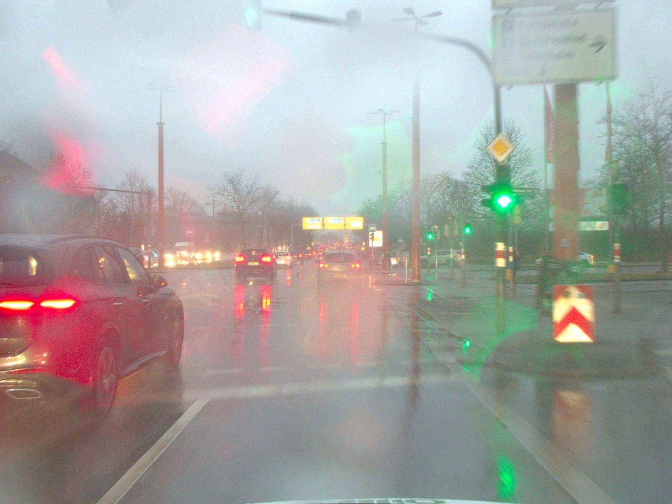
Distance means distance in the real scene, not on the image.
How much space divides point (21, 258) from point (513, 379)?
6673mm

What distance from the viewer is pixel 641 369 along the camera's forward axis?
896cm

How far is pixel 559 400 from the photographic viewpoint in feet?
30.4

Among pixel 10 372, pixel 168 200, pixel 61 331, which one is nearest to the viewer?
pixel 10 372

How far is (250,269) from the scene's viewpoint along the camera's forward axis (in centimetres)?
3194

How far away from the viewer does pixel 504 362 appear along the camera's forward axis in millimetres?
9482

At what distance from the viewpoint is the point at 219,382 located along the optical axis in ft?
26.1

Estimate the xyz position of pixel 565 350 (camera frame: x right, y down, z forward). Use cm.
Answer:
(389, 158, 1136)

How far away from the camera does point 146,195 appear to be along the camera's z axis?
146ft

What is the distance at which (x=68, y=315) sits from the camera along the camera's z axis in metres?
5.02

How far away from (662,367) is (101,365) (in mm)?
7025

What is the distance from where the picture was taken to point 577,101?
36.4 ft

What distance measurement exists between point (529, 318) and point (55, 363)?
645 centimetres

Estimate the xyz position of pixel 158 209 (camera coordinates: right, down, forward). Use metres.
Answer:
(-11.59, -2.64, 44.78)

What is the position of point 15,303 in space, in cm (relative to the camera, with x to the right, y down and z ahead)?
(-229, 35, 491)

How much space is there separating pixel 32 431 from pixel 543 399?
265 inches

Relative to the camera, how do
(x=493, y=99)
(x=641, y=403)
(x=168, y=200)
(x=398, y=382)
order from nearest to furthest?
(x=398, y=382) → (x=641, y=403) → (x=493, y=99) → (x=168, y=200)

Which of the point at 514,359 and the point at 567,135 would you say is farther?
the point at 567,135

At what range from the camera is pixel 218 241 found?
51709 mm

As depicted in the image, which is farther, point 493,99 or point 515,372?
point 493,99

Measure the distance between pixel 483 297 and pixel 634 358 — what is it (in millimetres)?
2155

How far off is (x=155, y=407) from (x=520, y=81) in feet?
25.1

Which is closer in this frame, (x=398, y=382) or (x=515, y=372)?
(x=398, y=382)
